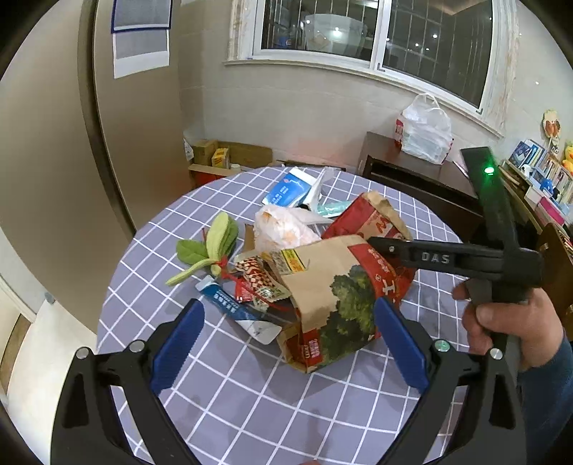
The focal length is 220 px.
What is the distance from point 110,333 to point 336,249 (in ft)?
0.81

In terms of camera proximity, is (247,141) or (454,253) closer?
(454,253)

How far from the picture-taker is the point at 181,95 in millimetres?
1105

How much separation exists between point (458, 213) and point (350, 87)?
0.77m

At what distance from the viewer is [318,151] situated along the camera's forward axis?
1162 millimetres

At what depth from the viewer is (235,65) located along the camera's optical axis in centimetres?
92.2

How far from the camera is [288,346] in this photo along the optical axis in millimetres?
177

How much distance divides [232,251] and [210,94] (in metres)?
1.27

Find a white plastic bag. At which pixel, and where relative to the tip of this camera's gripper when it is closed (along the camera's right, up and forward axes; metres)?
(283, 229), offset (-0.004, 0.043, 0.060)

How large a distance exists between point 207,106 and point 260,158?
495 mm

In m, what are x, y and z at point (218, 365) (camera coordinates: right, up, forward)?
(-0.063, -0.114, 0.167)

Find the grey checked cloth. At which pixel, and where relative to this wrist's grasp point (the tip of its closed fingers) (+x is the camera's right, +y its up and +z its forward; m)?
(251,397), offset (-0.031, -0.100, 0.019)

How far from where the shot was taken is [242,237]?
0.928ft

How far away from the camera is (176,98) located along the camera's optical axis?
29.37 inches

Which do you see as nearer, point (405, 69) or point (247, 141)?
point (405, 69)

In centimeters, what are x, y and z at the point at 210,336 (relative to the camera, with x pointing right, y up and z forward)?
(-7.4, -9.3, 18.6)

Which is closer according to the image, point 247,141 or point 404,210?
point 404,210

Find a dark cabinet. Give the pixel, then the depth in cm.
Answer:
(415, 175), 68.3 cm

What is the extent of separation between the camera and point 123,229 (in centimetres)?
72.4

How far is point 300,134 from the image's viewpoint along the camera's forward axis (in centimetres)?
112.7
